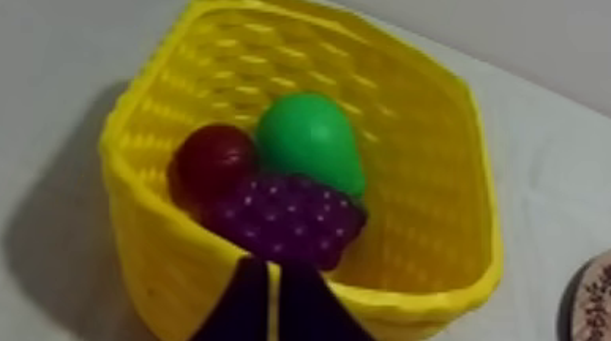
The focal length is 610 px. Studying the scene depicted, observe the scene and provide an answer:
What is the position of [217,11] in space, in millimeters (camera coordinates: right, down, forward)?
(-54, -98, 365)

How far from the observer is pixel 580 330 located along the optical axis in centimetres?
35.7

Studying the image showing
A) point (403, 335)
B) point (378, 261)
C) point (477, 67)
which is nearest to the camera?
point (403, 335)

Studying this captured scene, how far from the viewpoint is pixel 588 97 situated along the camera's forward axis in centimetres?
63.8

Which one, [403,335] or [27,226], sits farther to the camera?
[27,226]

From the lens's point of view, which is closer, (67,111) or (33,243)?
(33,243)

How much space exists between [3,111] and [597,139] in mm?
540

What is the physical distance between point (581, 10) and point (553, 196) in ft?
0.780

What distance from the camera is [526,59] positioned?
63.4cm

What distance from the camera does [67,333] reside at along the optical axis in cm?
27.8

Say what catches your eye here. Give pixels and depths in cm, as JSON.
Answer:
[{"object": "green pear", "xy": [310, 139], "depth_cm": 36.9}, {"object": "small red fruit", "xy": [210, 161], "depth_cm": 34.6}, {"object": "basket", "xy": [427, 155], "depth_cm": 37.4}]

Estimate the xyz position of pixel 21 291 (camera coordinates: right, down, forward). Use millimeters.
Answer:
(-145, 64, 286)

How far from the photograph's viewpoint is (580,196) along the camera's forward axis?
1.612ft

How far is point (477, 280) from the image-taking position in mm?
241

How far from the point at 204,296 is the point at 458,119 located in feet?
0.660

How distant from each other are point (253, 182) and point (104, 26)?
0.246 metres

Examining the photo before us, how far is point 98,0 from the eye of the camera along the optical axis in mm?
510

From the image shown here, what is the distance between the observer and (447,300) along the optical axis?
0.223 metres
